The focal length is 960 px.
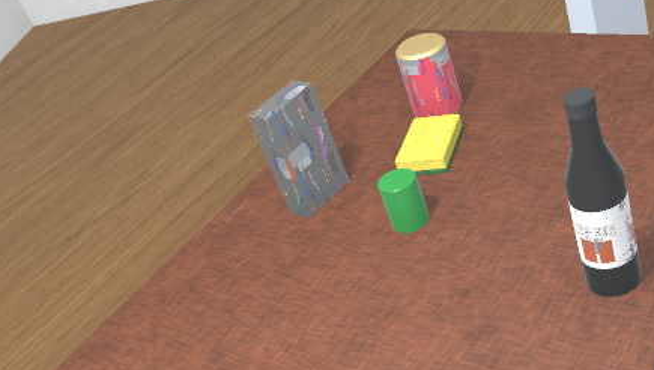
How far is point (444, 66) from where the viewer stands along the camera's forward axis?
1.364 meters

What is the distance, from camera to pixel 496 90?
142.2cm

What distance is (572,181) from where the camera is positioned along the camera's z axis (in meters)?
0.926

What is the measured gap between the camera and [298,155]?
1268mm

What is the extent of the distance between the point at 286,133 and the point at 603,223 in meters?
0.465

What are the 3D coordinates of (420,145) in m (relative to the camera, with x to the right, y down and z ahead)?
(0.128, -0.055, 1.313)

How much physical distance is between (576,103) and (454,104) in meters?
0.518

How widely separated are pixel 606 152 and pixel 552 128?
1.261 ft

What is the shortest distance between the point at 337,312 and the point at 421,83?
0.405m

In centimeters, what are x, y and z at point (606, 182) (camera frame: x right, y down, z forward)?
(27.1, -0.3, 91.0)

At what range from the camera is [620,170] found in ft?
3.017

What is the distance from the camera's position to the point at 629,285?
3.207ft

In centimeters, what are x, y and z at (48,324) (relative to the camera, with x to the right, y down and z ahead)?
(-74.4, 37.6, 266.3)

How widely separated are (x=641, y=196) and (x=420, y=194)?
270mm

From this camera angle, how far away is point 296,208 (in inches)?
51.38

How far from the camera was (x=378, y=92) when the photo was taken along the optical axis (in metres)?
1.538

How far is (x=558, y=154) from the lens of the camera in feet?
4.050
